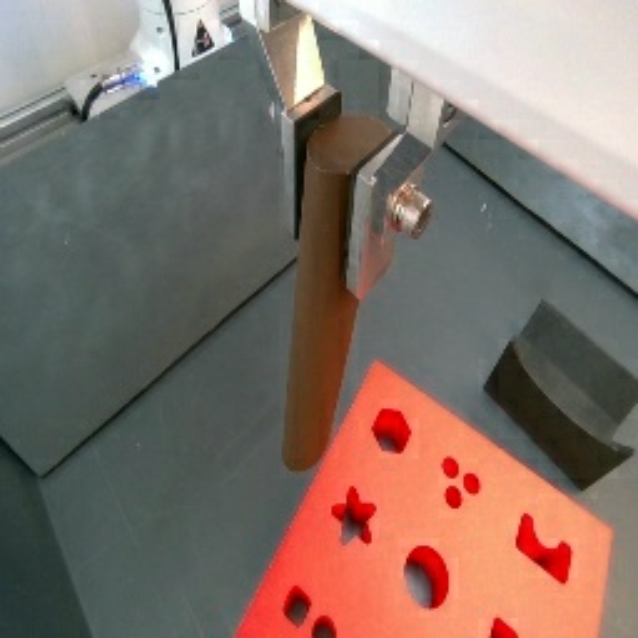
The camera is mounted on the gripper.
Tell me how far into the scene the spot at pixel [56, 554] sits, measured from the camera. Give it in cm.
35.0cm
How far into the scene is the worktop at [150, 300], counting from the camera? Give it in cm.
41.8cm
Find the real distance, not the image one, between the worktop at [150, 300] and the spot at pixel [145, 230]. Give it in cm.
5.6cm
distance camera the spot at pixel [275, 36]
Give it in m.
0.117m
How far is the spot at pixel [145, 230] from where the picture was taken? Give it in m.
0.406m
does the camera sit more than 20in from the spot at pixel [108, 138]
No
